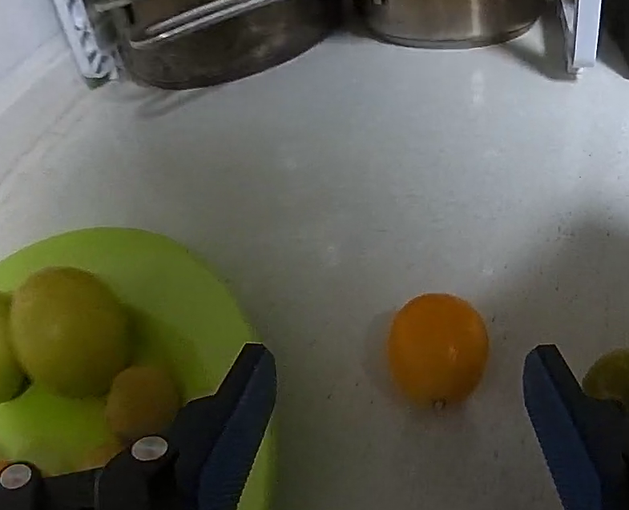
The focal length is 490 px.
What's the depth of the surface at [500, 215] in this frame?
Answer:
20.9 cm
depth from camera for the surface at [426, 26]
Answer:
31.4 cm
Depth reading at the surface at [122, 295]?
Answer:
20.6 cm
